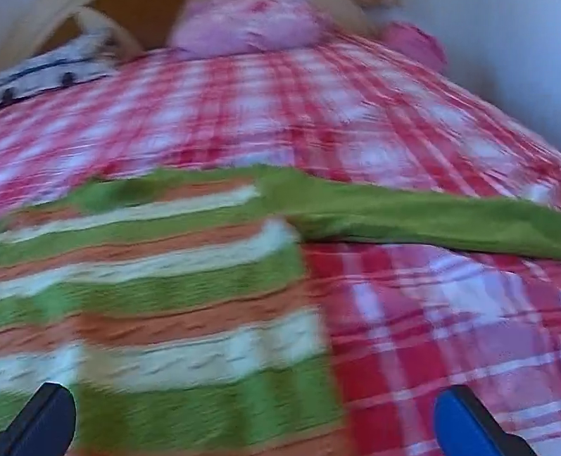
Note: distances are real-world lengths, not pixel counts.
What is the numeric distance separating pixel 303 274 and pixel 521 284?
174mm

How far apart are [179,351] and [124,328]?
0.164 ft

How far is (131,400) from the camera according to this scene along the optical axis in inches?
9.73

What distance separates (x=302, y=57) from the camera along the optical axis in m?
1.219

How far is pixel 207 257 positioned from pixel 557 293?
0.291 meters

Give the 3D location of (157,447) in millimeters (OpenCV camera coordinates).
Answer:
(-71, 127, 221)

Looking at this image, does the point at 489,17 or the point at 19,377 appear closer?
the point at 19,377

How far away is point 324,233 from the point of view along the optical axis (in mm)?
377

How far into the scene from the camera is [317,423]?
0.223 m

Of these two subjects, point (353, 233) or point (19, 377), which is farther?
point (353, 233)

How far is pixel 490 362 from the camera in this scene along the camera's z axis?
244 millimetres

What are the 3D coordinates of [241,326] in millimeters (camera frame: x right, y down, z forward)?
(-26, 68, 290)

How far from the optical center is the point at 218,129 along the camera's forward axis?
69.7 cm

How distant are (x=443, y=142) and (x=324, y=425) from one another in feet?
1.511

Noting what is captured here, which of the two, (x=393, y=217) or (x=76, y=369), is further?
(x=393, y=217)

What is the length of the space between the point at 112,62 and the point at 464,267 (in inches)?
67.29

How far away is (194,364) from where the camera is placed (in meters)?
0.268

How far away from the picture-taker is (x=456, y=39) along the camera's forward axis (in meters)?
1.834

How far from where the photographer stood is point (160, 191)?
51.2cm

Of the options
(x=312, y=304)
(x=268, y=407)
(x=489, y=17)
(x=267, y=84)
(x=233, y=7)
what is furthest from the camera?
(x=489, y=17)

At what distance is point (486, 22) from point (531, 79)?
0.441 meters

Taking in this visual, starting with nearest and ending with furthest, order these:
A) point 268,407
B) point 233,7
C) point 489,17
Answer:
1. point 268,407
2. point 233,7
3. point 489,17

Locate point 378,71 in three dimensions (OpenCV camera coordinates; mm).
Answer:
(237, -378, 976)
